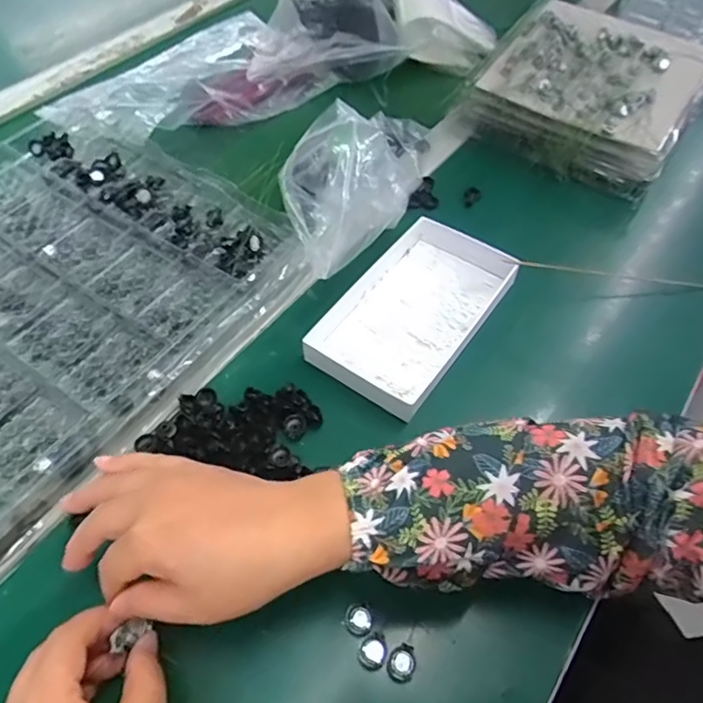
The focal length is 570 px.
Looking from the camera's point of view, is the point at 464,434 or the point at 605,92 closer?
the point at 464,434

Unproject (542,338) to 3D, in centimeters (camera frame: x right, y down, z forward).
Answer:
(18.5, -1.2, 54.9)

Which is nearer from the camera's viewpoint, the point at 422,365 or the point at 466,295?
the point at 422,365

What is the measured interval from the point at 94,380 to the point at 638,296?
460 mm

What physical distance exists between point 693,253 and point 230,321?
0.56 m

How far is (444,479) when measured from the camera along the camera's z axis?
0.30 meters

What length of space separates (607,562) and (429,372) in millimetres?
182

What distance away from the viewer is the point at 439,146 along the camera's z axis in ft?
2.05

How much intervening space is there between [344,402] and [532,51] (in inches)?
18.04

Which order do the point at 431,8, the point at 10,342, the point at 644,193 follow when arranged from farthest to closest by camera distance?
the point at 431,8, the point at 644,193, the point at 10,342

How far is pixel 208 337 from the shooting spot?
419 mm

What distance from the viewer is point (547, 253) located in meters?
0.65

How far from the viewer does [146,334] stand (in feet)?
1.39

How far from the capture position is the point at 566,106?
1.877ft

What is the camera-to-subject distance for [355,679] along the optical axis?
1.107ft

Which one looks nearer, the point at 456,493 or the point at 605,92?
the point at 456,493

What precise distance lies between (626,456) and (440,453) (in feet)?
0.33

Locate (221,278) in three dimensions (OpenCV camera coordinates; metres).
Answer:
(-0.103, -0.057, 0.446)

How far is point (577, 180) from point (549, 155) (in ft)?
0.13

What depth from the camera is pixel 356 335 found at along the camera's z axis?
1.495 ft

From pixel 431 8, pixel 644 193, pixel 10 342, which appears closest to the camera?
pixel 10 342

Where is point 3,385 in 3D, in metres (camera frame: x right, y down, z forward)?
(-0.243, 0.023, 0.397)

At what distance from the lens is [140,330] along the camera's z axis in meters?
0.42
